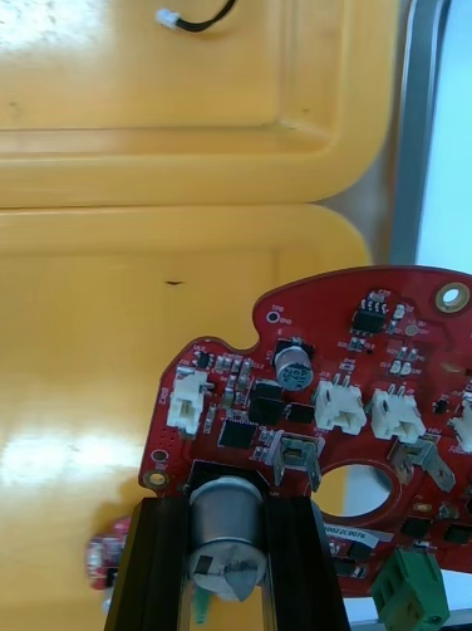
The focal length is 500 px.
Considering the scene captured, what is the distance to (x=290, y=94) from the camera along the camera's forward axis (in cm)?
19.6

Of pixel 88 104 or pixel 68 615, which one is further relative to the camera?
pixel 68 615

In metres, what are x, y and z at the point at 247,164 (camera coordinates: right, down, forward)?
(0.004, -0.046, 0.146)

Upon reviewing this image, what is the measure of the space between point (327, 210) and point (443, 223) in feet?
0.336

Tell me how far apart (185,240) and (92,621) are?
0.876 feet

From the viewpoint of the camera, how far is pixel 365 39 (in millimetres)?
135

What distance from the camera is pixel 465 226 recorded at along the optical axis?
0.760 feet

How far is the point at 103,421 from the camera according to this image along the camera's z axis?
0.826ft

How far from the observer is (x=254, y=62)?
192mm

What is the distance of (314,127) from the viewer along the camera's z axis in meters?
0.161

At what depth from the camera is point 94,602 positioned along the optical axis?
30.1 cm

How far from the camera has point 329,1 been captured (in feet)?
0.459

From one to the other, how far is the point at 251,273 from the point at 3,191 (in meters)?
0.118

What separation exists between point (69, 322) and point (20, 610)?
189 mm

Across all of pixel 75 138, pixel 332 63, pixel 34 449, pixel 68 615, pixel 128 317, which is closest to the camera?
pixel 332 63

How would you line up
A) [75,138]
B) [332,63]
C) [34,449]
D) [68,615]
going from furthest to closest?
[68,615] → [34,449] → [75,138] → [332,63]

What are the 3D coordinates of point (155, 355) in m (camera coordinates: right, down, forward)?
(-0.039, 0.019, 0.240)

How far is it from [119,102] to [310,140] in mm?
84

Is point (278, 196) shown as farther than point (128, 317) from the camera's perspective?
No

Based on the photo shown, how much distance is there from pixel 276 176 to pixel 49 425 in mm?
175

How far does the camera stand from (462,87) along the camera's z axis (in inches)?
8.09

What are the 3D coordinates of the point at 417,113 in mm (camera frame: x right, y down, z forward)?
(68, -76, 181)

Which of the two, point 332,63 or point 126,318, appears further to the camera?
point 126,318
